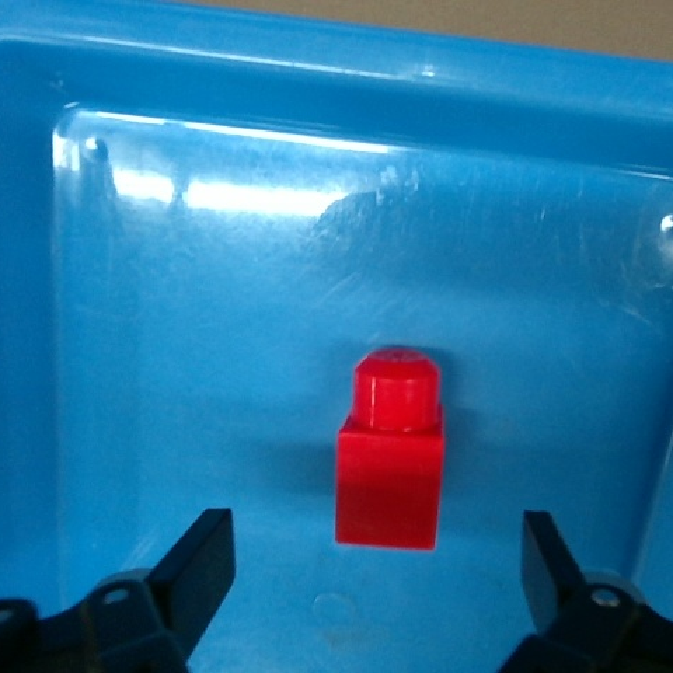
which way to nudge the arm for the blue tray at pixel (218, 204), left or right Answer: left
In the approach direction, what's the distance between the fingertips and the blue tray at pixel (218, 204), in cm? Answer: 1.5 centimeters
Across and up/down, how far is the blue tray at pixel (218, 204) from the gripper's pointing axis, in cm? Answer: 5.0 centimeters to the left; 10.5 centimeters up
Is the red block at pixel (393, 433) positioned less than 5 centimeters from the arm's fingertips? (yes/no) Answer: yes
